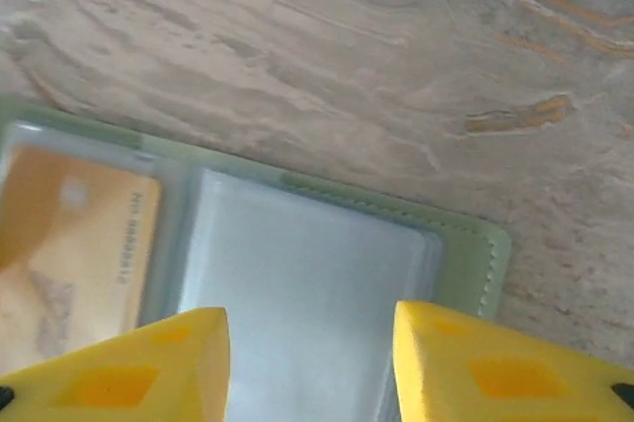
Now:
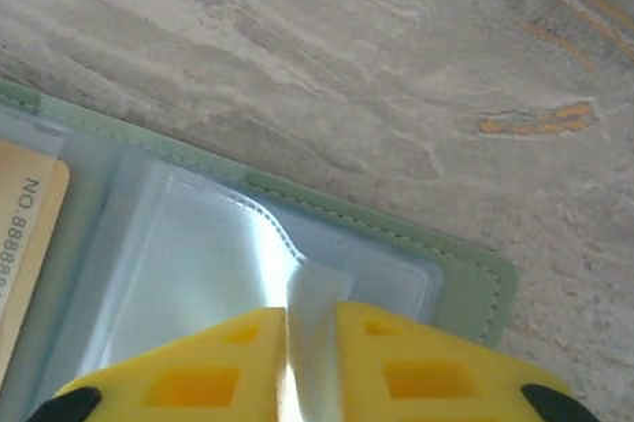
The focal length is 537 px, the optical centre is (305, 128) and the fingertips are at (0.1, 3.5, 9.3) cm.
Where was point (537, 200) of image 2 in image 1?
[526, 185]
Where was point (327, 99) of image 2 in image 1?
[340, 118]
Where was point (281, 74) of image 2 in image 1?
[303, 103]
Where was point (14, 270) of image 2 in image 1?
[134, 256]
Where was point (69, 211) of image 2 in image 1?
[164, 213]
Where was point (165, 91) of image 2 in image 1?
[222, 126]
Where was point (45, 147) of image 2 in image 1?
[142, 170]
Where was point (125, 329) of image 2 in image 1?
[204, 292]
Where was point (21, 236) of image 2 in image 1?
[134, 232]
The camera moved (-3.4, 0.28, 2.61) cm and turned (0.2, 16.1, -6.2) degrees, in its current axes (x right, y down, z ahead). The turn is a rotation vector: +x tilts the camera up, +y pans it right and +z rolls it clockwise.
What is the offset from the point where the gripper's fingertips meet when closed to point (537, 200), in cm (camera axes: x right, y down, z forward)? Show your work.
Match in image 1: (526, 185)
Lens distortion: small
With the camera's turn undone = (526, 185) rotated by (-0.2, -16.1, 6.2) degrees = (357, 197)
Shift in x = 357 - 537 = -180 px
Pixels from centre = 357 - 305 = 52 px
Depth = (focal length · move right - pixels from centre · move ahead) / shift = (537 · (-3.4) - 52 · 2.61) / (-180) = (-1825.8 - 135.72) / (-180) = -1961.52 / (-180) = 10.9 cm
Right of the camera = (x - centre x) · depth / focal length = (537 - 305) · 10.9 / 537 = 4.7 cm
Down from the camera = (y - centre y) · depth / focal length = (200 - 128) · 10.9 / 537 = 1.5 cm
From the fingertips = (right, down, depth) - fingertips = (4.7, 1.5, 10.9) - (0.1, 3.5, 9.3) = (4.6, -2.0, 1.6) cm
Between the fingers? no
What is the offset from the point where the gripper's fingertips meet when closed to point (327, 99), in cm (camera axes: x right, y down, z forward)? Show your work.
Match in image 1: (340, 118)
Lens distortion: small
With the camera's turn undone = (340, 118) rotated by (-0.2, -16.1, 6.2) degrees = (188, 115)
Shift in x = 188 - 327 = -139 px
Pixels from centre = 188 - 305 = -117 px
Depth = (focal length · move right - pixels from centre · move ahead) / shift = (537 · (-3.4) - (-117) · 2.61) / (-139) = (-1825.8 - (-305.37)) / (-139) = -1520.43 / (-139) = 10.9 cm
Right of the camera = (x - centre x) · depth / focal length = (327 - 305) · 10.9 / 537 = 0.4 cm
Down from the camera = (y - centre y) · depth / focal length = (99 - 128) · 10.9 / 537 = -0.6 cm
From the fingertips = (right, down, depth) - fingertips = (0.4, -0.6, 10.9) - (0.1, 3.5, 9.3) = (0.3, -4.1, 1.6) cm
Between the fingers? no
